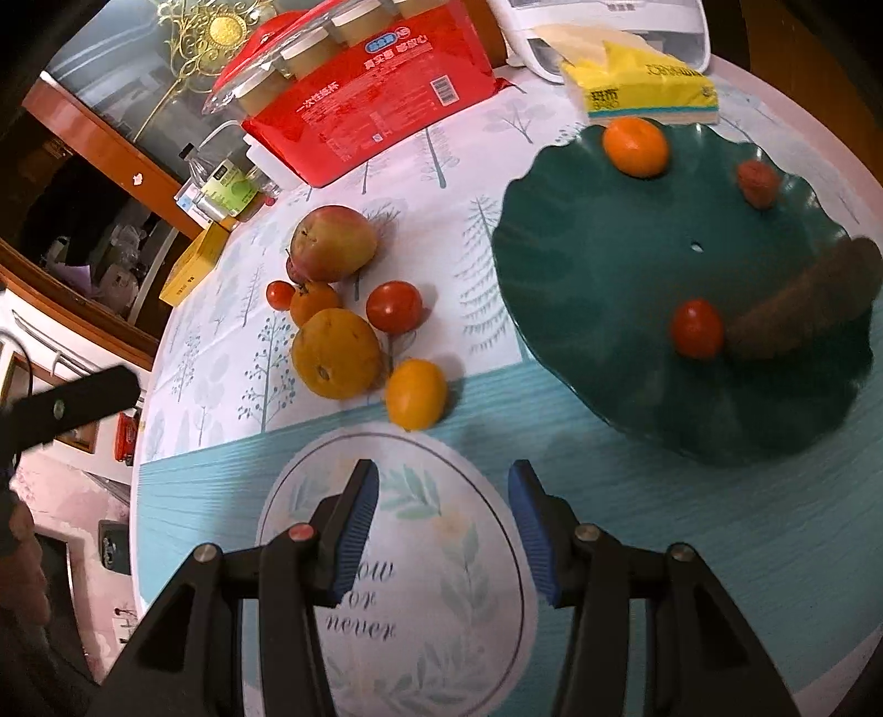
Input: Claim one: the reddish round fruit seen at column 697, row 327 sits left of the yellow fruit seen at column 335, row 352. Claim two: the reddish round fruit seen at column 697, row 327 sits right of the yellow fruit seen at column 335, row 352. Which claim is false, the second claim or the first claim?
Output: the first claim
Input: If the reddish round fruit seen at column 697, row 327 and the yellow fruit seen at column 335, row 352 were towed in a line straight toward the camera, would the reddish round fruit seen at column 697, row 327 be in front?
Output: yes
Input: Does a rightward nudge carry the dark green scalloped plate seen at column 599, row 252 toward the centre or away from the centre of the image?
Output: away from the centre
